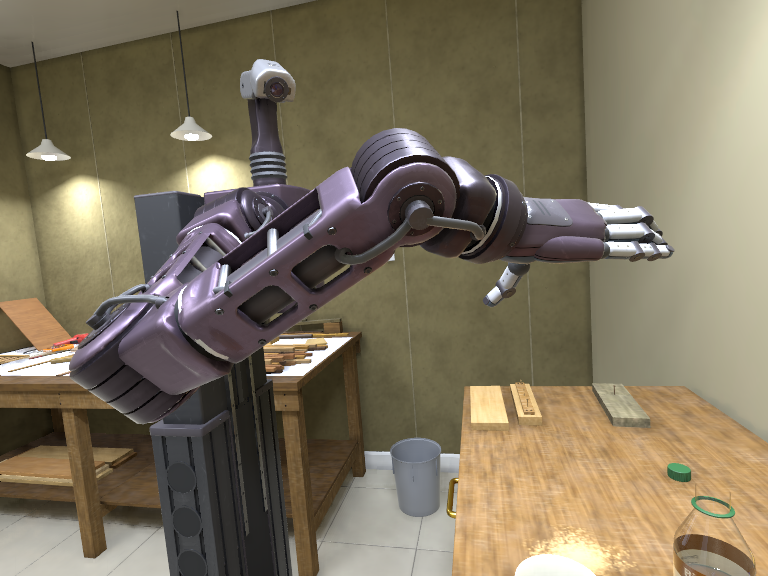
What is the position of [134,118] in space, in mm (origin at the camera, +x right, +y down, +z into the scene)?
(-1449, -984, 2404)

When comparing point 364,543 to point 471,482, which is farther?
point 364,543

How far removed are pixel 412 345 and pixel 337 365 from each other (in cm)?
44.0

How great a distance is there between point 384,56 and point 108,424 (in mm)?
2781

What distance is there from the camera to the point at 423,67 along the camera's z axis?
2035mm

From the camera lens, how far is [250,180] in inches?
90.22

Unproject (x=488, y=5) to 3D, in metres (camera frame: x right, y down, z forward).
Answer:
(0.491, -1.327, 1.944)

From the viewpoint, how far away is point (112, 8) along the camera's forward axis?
205.1 centimetres

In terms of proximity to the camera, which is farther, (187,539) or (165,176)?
(165,176)

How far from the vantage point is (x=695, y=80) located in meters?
0.976

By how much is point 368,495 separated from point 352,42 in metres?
2.280

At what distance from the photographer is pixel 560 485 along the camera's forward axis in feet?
2.253

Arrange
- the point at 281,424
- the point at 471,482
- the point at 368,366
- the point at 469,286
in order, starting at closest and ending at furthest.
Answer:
1. the point at 471,482
2. the point at 469,286
3. the point at 368,366
4. the point at 281,424

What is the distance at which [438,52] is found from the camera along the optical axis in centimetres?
201.3

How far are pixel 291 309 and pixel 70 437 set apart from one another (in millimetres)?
1978

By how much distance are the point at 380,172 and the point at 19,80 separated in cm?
343.1

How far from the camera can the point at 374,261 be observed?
10.89 inches

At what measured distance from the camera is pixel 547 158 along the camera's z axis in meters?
1.960

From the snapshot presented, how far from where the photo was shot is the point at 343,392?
2308mm

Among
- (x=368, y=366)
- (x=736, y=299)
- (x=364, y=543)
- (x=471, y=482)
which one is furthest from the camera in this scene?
(x=368, y=366)

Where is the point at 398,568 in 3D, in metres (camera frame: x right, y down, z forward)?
(0.055, 1.070, 1.578)

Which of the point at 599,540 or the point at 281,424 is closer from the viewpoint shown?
the point at 599,540

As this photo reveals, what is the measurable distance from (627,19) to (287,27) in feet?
5.252
